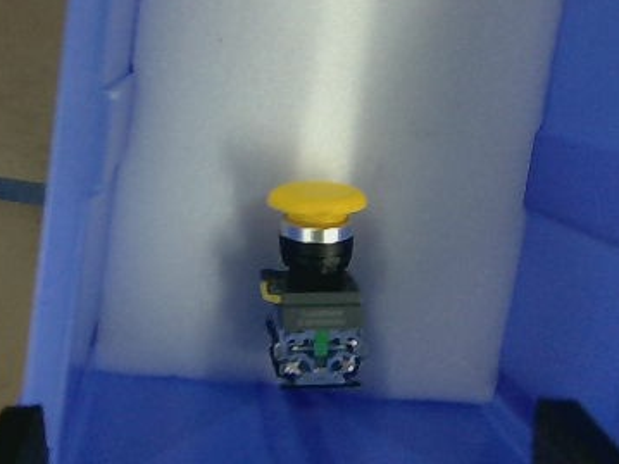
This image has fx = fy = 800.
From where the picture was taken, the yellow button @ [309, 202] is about 30.6 cm away.
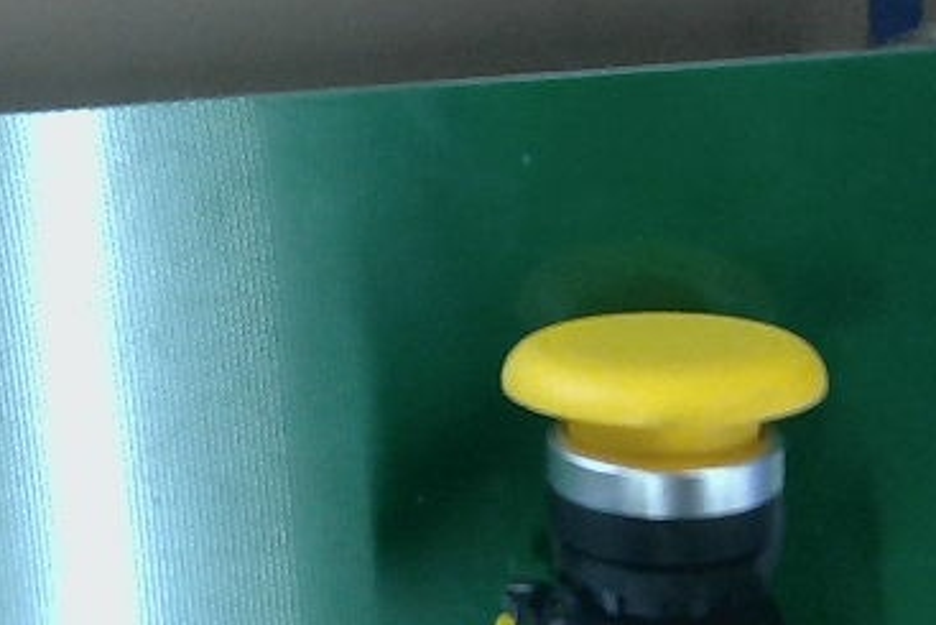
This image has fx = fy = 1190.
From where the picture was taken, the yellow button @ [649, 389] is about 14.7 cm away.
